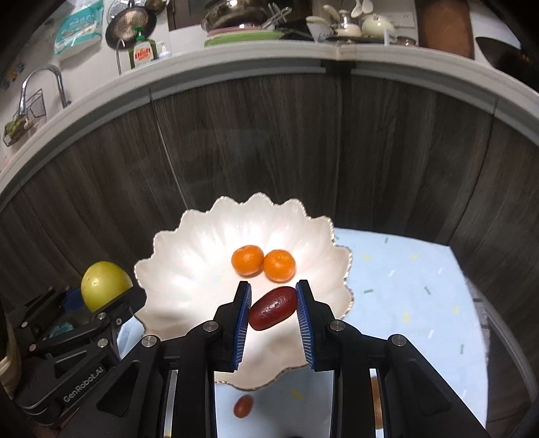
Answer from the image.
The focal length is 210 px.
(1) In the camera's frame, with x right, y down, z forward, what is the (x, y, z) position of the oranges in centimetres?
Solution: -3.3, 3.8, 27.9
